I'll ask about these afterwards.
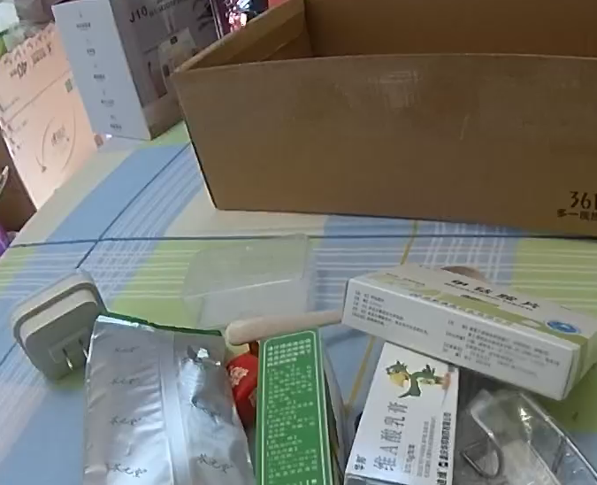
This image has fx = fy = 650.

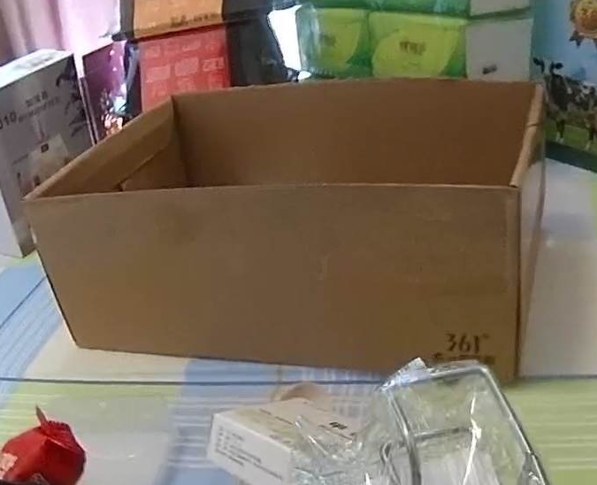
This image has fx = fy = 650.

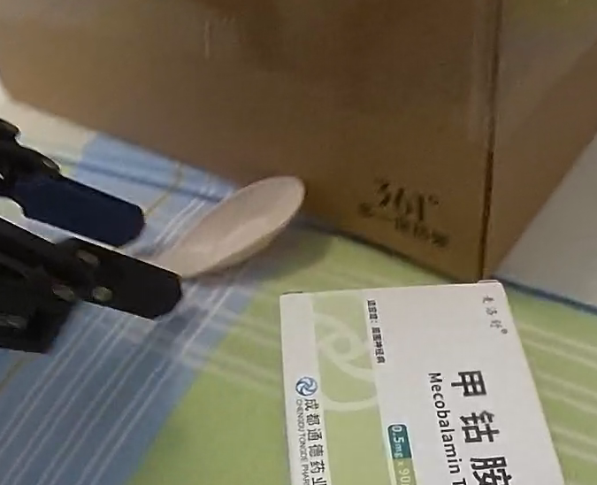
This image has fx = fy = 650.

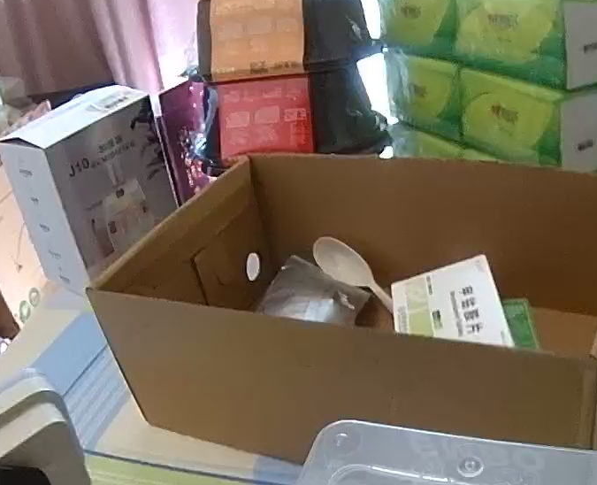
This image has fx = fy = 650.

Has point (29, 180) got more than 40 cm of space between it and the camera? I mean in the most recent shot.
yes

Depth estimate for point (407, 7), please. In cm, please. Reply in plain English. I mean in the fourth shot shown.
62.1 cm or so.

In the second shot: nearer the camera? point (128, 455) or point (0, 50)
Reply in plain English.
point (128, 455)

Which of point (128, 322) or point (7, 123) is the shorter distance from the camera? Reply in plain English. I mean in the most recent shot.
I'd say point (128, 322).

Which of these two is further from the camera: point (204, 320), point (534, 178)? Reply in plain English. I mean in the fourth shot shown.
Point (534, 178) is further.

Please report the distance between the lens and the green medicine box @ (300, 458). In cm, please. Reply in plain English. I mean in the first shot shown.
Maybe 24.7 cm.

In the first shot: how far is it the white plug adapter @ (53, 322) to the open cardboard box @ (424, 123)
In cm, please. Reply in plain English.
Straight line: 26.4 cm.

